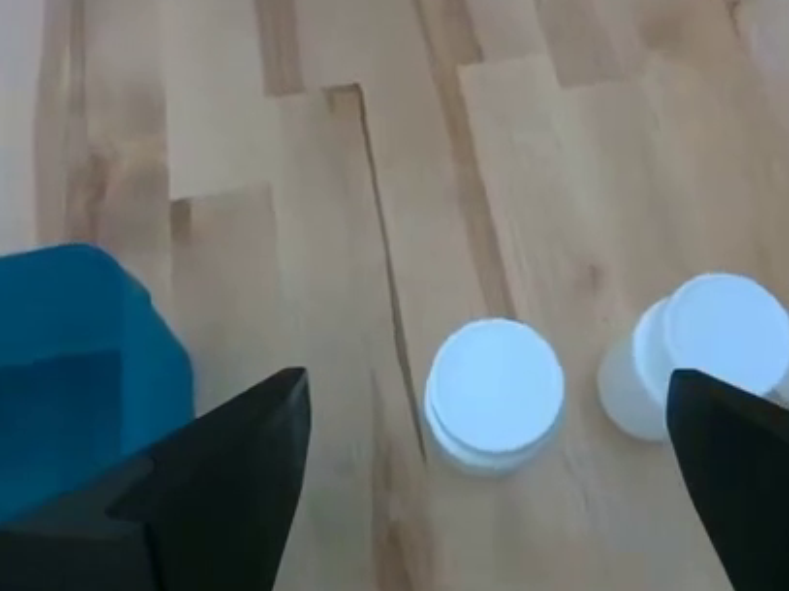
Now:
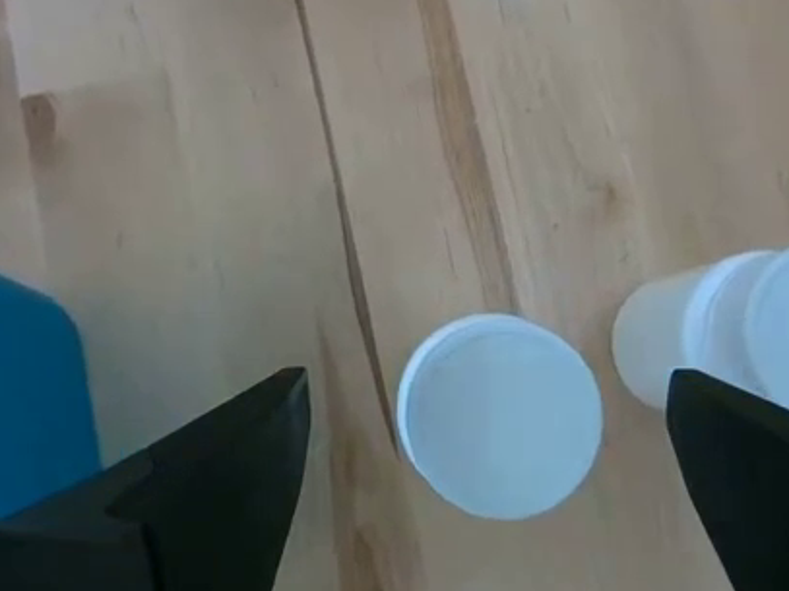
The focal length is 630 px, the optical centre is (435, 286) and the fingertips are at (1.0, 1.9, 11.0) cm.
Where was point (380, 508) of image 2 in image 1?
[410, 508]
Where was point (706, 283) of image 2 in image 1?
[645, 318]
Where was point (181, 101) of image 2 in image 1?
[280, 204]
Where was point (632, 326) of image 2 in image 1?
[609, 365]
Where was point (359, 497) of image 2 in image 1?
[393, 498]
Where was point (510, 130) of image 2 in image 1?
[518, 227]
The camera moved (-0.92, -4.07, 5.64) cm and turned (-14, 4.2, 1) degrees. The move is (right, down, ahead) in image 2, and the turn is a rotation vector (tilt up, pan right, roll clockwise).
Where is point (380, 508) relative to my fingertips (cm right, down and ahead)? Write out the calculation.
In image 1: (410, 508)
Lens distortion: small
Without the rotation = (410, 508) rotated by (14, -4.2, -1) degrees = (368, 347)
Parallax in y = 347 − 508 = -161 px
Pixels from centre = 347 − 286 = 61 px
Depth = (focal length × move down − pixels from centre × move ahead) / parallax = (630 × (-4.07) − 61 × 5.64) / (-161) = (-2564.1 − 344.04) / (-161) = -2908.14 / (-161) = 18.1 cm
Right of the camera = (x − centre x) × depth / focal length = (380 − 435) × 18.1 / 630 = -1.6 cm
Down from the camera = (y − centre y) × depth / focal length = (508 − 286) × 18.1 / 630 = 6.4 cm
Offset = (right, down, depth) − fingertips = (-1.6, 6.4, 18.1) − (1.0, 1.9, 11.0) = (-2.6, 4.5, 7.1) cm
Is that point where the fingertips would close? no
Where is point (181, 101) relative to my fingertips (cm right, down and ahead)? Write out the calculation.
In image 1: (280, 204)
Lens distortion: small
Without the rotation = (280, 204) rotated by (14, -4.2, -1) degrees = (215, 39)
Parallax in y = 39 − 101 = -62 px
Pixels from centre = 39 − 286 = -247 px
Depth = (focal length × move down − pixels from centre × move ahead) / parallax = (630 × (-4.07) − (-247) × 5.64) / (-62) = (-2564.1 − (-1393.08)) / (-62) = -1171.02 / (-62) = 18.9 cm
Right of the camera = (x − centre x) × depth / focal length = (181 − 435) × 18.9 / 630 = -7.6 cm
Down from the camera = (y − centre y) × depth / focal length = (101 − 286) × 18.9 / 630 = -5.5 cm
Offset = (right, down, depth) − fingertips = (-7.6, -5.5, 18.9) − (1.0, 1.9, 11.0) = (-8.6, -7.4, 7.9) cm
Is that point where the fingertips would close? no
